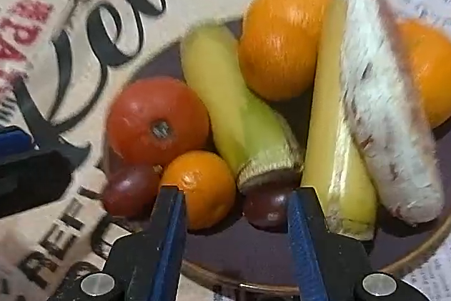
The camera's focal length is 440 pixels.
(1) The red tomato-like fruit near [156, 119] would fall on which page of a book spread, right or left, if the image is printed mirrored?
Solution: right
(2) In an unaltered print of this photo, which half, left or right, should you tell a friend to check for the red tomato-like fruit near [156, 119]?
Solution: left
